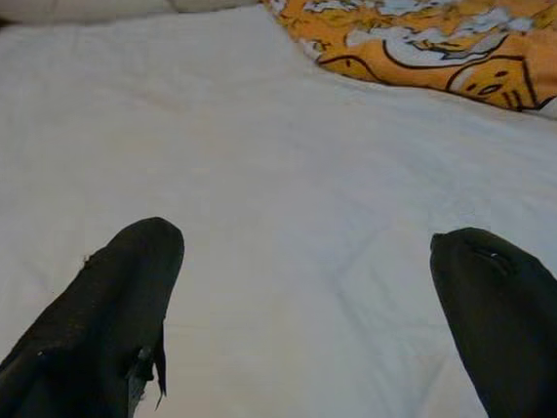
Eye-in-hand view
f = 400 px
The point at (510, 212) — depth? (in cm)
37.0 centimetres.
Now determine: the point at (126, 192) or the point at (120, 86), which is farther from the camera?
The point at (120, 86).
Which of the point at (341, 236) and the point at (204, 329) is the camera farther from?
The point at (341, 236).
I want to know how far the point at (418, 235) is from the camera. (in cm)
34.7 centimetres.
I'm wondering how far the point at (341, 236) is from the point at (418, 235). (in cm)
6.7 centimetres.
The point at (510, 212) to the point at (204, 329), how far? (in cm)
29.4 centimetres.
